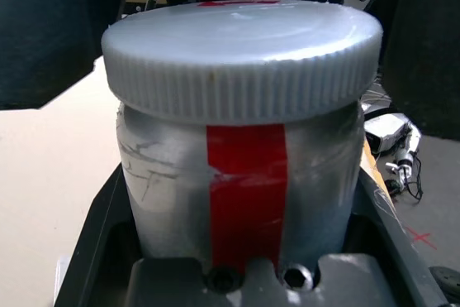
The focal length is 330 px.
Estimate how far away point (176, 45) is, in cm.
6.0
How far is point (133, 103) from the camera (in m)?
0.064
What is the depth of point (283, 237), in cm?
7.1
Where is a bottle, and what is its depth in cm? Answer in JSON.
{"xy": [242, 178], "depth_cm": 6.3}
